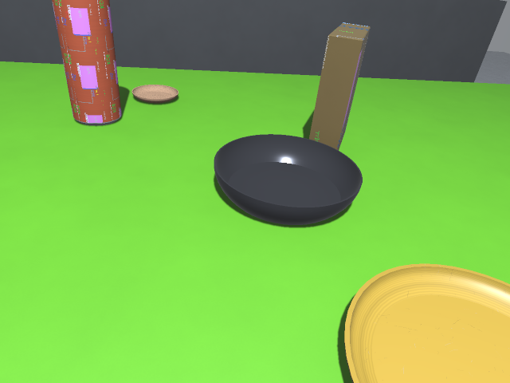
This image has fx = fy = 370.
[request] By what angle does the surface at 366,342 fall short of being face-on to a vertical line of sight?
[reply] 22 degrees.
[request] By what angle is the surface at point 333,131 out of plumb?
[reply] 0 degrees.
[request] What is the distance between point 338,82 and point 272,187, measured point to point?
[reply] 11.7 cm.
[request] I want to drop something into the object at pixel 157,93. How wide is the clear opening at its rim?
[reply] 6.0 cm.
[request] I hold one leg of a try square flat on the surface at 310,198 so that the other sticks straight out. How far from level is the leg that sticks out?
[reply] 90 degrees.
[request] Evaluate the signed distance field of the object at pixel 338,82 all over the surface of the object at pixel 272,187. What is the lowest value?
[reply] 1.0 cm.
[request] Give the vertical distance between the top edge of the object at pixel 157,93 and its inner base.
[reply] 0.7 cm.
